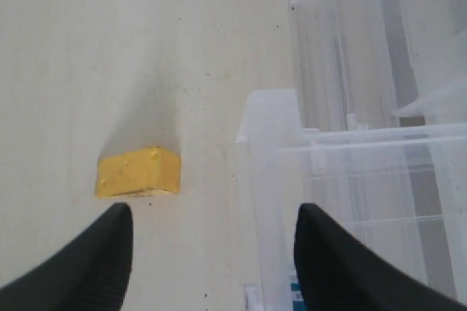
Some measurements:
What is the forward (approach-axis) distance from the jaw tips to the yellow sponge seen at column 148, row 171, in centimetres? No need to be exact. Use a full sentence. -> The remaining forward travel before the fingers are even with the yellow sponge seen at column 148, row 171 is 17 centimetres.
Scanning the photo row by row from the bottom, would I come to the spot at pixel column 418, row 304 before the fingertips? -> Yes.
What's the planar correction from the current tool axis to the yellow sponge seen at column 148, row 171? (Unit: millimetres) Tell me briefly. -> Move 54 millimetres to the left and 64 millimetres down.
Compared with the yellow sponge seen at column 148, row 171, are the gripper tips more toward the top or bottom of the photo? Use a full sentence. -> The gripper tips are closer to the bottom edge than the yellow sponge seen at column 148, row 171.
